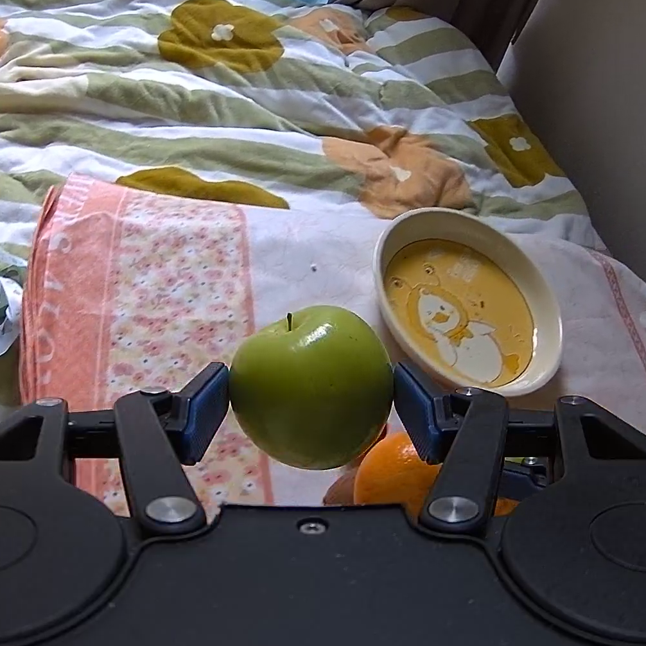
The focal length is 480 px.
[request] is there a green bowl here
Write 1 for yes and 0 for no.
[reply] 0
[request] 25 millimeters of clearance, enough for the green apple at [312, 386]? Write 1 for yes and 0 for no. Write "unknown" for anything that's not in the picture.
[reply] 0
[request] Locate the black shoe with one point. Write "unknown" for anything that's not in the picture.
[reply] unknown
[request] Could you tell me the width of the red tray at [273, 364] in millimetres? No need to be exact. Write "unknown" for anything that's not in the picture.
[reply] unknown
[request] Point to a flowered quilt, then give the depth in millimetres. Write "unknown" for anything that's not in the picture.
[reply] [128, 94], 743 millimeters
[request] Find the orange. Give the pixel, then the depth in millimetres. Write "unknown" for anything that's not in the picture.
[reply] [394, 470], 184 millimeters
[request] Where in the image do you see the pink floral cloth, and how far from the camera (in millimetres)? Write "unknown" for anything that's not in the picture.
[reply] [166, 280], 364 millimeters
